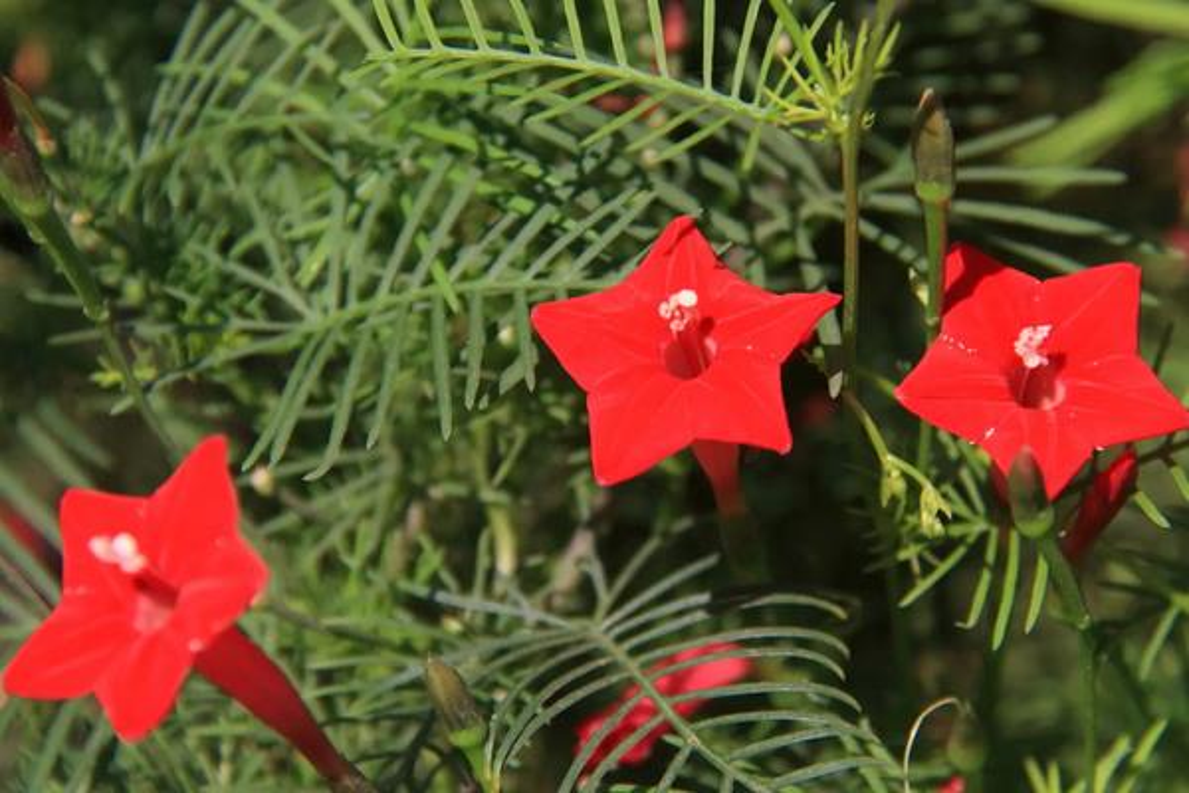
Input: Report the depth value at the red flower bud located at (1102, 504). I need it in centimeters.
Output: ~19.0 centimetres
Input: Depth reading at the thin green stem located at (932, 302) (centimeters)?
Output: ~18.5 centimetres
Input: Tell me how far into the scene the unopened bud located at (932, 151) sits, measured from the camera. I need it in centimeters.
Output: ~17.7 centimetres
